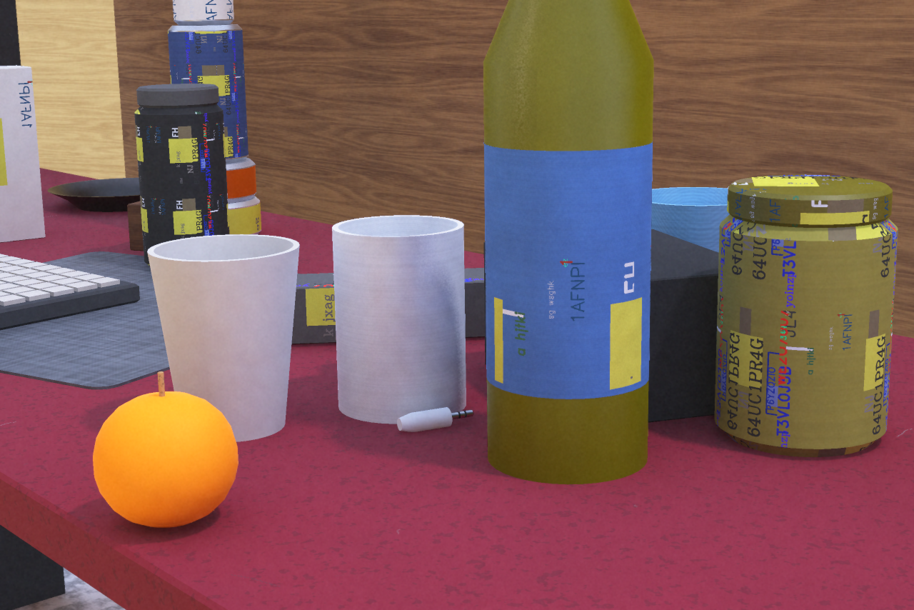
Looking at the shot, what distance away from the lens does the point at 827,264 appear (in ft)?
2.045

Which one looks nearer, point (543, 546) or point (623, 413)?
point (543, 546)

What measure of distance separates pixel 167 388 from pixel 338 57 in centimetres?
84.0

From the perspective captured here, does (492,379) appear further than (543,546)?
Yes

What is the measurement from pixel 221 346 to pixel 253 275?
0.039 m

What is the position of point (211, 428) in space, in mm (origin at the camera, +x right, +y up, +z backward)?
(-101, -50, -563)

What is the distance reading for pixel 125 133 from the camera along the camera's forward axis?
1.969 metres

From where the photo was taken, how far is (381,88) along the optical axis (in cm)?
150.3

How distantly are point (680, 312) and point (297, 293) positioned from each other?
10.58 inches

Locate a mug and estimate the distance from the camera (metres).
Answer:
(399, 316), 0.697 metres

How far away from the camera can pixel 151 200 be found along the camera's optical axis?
108.8 centimetres

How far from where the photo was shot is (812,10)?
1.075 meters

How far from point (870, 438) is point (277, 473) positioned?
0.918 feet

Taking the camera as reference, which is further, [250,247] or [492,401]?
[250,247]

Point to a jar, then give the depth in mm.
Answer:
(181, 163), 1075 mm

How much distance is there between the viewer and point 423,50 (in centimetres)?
143.9

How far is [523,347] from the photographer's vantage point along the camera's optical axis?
0.612 metres

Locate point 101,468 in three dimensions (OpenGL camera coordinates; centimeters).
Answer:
(-14.4, -6.7, -55.8)

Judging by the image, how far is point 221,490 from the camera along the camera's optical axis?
567 mm
